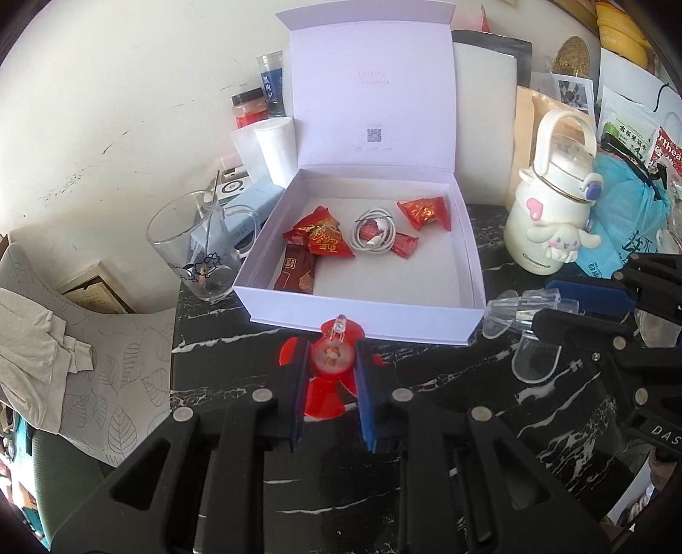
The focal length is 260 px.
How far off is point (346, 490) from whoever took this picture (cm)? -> About 15.2 centimeters.
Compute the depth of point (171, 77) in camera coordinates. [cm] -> 32.4 centimeters, roughly.
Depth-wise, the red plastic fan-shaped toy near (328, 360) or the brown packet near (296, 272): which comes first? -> The red plastic fan-shaped toy is nearer the lens.
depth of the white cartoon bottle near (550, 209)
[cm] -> That's 18.7 centimeters.
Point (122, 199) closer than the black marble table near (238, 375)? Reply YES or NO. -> NO.
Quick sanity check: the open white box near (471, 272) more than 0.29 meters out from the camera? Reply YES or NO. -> NO.
